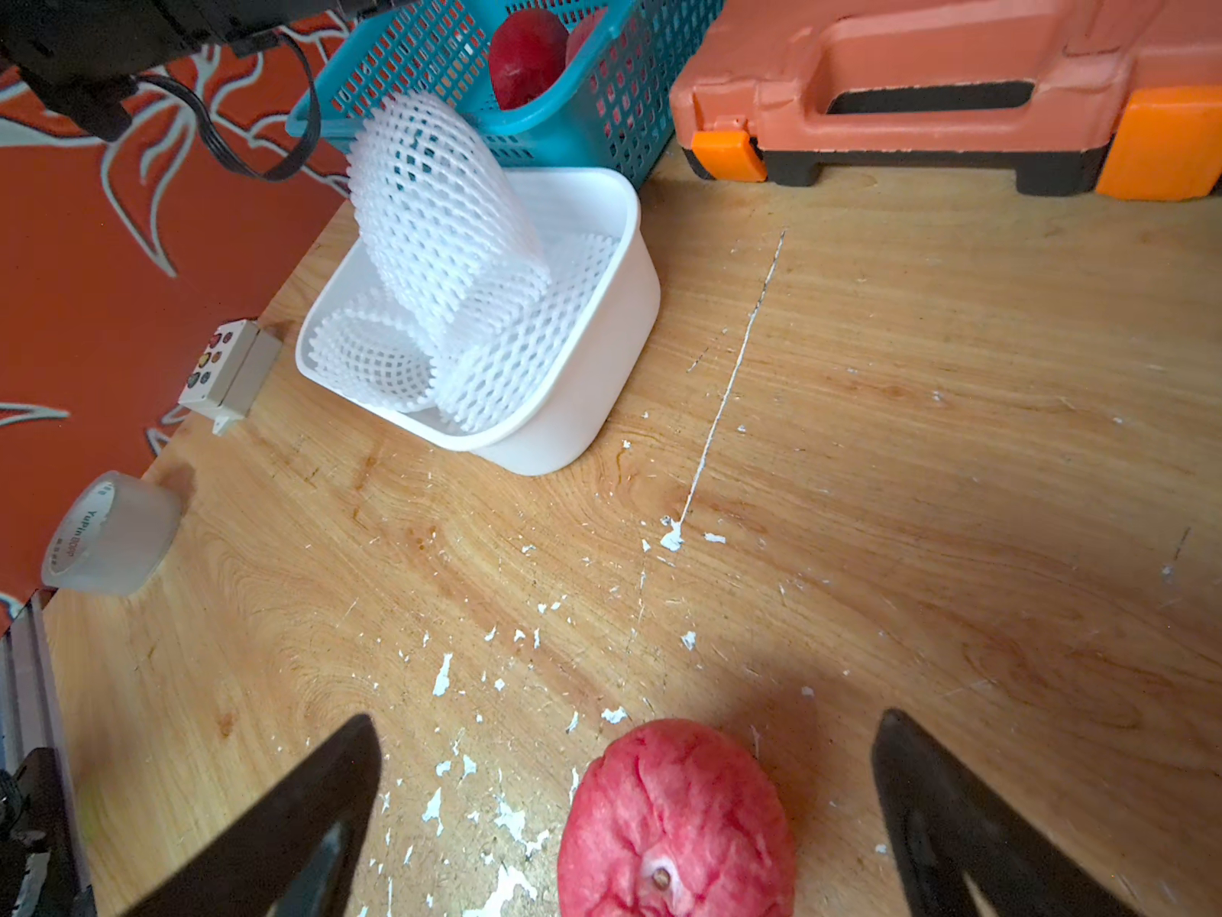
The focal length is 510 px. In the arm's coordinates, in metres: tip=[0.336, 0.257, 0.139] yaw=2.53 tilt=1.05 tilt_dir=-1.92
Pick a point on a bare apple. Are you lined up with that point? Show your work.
Bare apple: at (674, 821)
Spot straight below the gripper: (739, 752)
Error right in the image: about -0.016 m
Error up in the image: about -0.016 m
Image right, in the arm's axes = (cos(yaw), sin(yaw)) = (cos(2.53), sin(2.53)) = (-0.819, 0.574)
Image up, in the arm's axes = (-sin(yaw), cos(yaw)) = (-0.574, -0.819)
Move = error right * image right + error up * image up = -0.016 * (-0.819, 0.574) + (-0.016) * (-0.574, -0.819) = (0.022, 0.004) m
Goal = tip + move = (0.336, 0.257) + (0.022, 0.004) = (0.358, 0.261) m
Distance to move = sqrt(0.022^2 + 0.004^2) = 0.022 m
Lined up (within 0.02 m)? 0.022 >= 0.02, so no
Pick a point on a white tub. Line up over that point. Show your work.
White tub: at (609, 335)
Spot straight below the gripper: (739, 752)
Error right in the image: about -0.048 m
Error up in the image: about 0.174 m
Image right, in the arm's axes = (cos(yaw), sin(yaw)) = (cos(2.53), sin(2.53)) = (-0.819, 0.574)
Image up, in the arm's axes = (-sin(yaw), cos(yaw)) = (-0.574, -0.819)
Move = error right * image right + error up * image up = -0.048 * (-0.819, 0.574) + 0.174 * (-0.574, -0.819) = (-0.061, -0.170) m
Goal = tip + move = (0.336, 0.257) + (-0.061, -0.170) = (0.275, 0.087) m
Distance to move = sqrt((-0.061)^2 + (-0.170)^2) = 0.181 m
Lined up already (within 0.02 m)? 0.181 >= 0.02, so no
